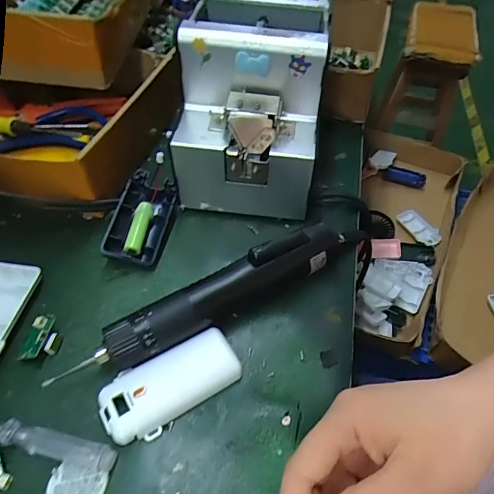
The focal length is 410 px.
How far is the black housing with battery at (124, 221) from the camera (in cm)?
36.8
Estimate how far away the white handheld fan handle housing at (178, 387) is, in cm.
28.3
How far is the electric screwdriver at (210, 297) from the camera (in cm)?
31.2
